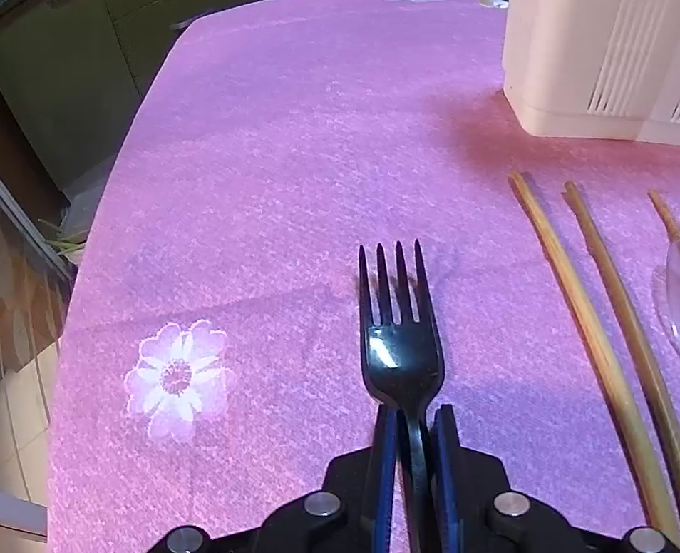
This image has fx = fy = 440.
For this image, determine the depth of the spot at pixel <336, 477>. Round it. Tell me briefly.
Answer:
From where the picture was taken, the spot at pixel <336, 477> is about 9 cm away.
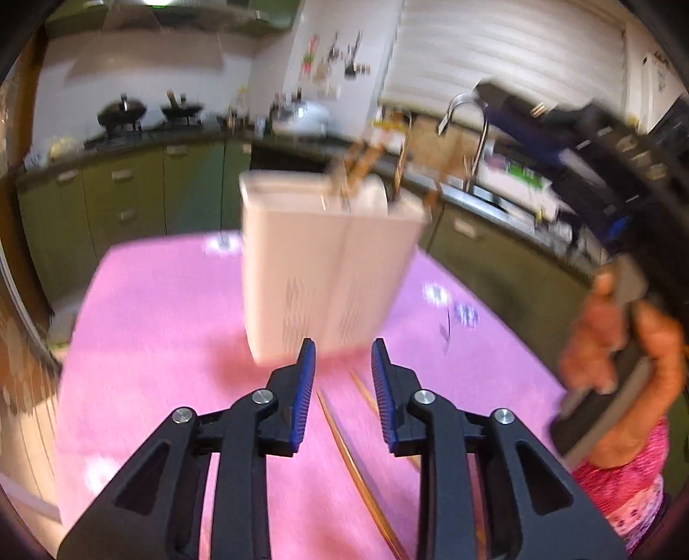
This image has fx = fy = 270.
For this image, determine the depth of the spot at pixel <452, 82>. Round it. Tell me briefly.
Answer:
From where the picture was taken, the spot at pixel <452, 82> is about 105 cm away.
